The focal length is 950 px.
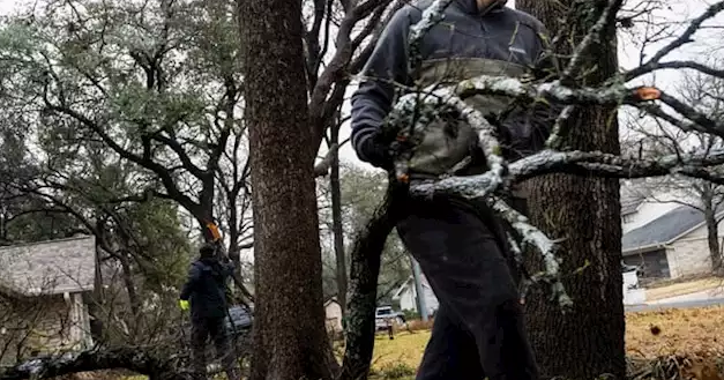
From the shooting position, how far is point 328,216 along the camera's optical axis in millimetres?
46649

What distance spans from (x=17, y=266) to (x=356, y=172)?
2587 cm

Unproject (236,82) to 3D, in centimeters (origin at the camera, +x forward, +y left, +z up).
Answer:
(2295, 306, 261)

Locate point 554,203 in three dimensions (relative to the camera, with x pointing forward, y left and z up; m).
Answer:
(5.33, -1.03, -0.07)

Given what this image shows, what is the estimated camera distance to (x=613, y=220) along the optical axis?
17.9ft

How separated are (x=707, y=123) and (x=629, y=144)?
322 cm

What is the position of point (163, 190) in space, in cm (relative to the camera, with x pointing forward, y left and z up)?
(2699, 571, 0)

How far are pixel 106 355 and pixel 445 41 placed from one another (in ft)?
5.55

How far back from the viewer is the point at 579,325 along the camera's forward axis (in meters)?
5.26

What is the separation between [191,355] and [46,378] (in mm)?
1680

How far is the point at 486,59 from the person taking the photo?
363 centimetres

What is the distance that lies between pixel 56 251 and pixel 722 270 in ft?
103

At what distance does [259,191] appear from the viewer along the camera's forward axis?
599cm

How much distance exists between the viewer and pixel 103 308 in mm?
10559

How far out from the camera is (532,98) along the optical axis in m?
2.86

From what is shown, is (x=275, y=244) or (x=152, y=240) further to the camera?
(x=152, y=240)

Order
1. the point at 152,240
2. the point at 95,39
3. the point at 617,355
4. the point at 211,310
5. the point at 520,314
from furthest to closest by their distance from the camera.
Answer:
the point at 152,240 > the point at 95,39 > the point at 211,310 > the point at 617,355 > the point at 520,314

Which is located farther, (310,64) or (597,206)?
(310,64)

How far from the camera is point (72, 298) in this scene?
2660cm

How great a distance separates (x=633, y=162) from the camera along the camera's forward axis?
2672 mm

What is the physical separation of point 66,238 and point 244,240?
623 cm

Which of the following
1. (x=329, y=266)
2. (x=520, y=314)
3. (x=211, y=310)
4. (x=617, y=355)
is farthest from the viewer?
(x=329, y=266)

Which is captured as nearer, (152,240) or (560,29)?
(560,29)
